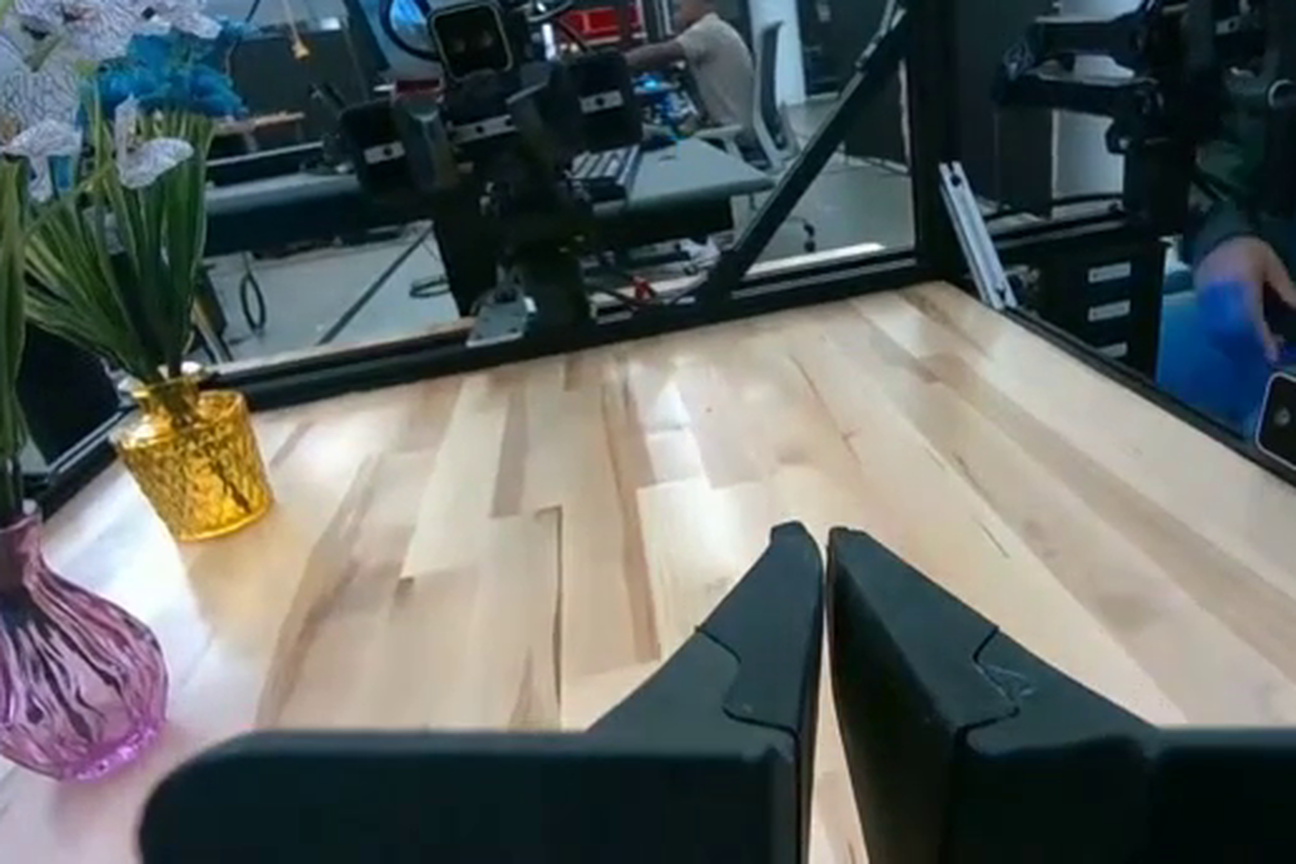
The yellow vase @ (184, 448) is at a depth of 482 mm.
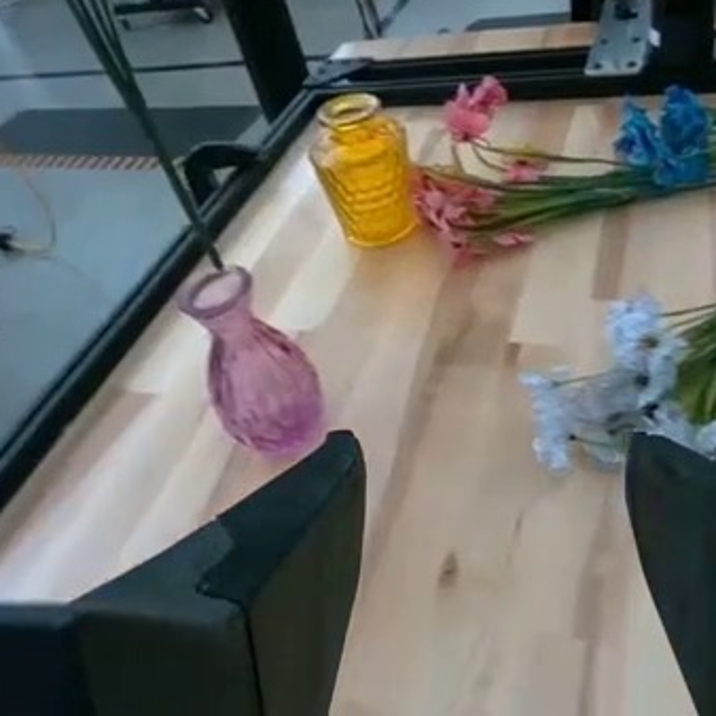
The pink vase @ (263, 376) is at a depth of 363 mm.
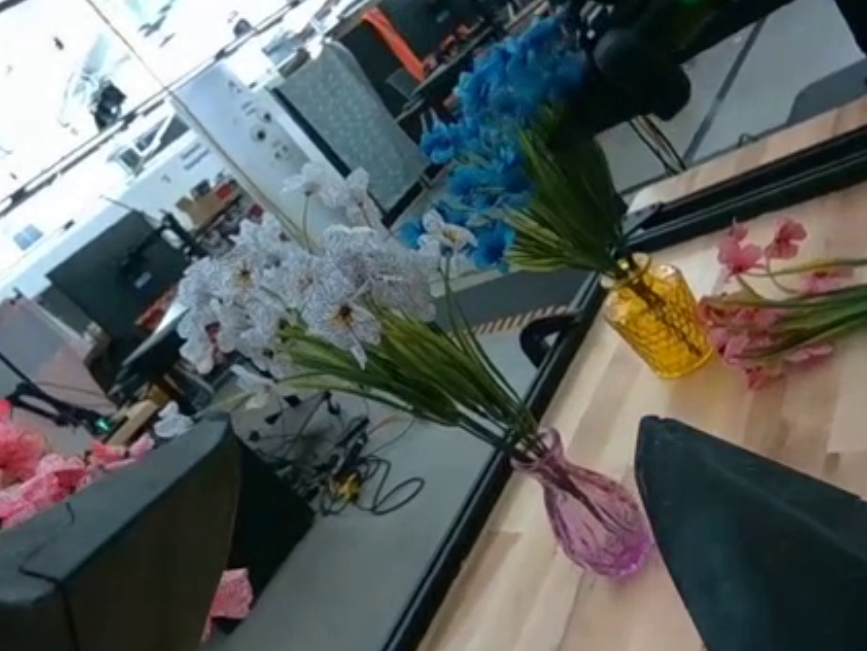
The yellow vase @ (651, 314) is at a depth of 556 mm.
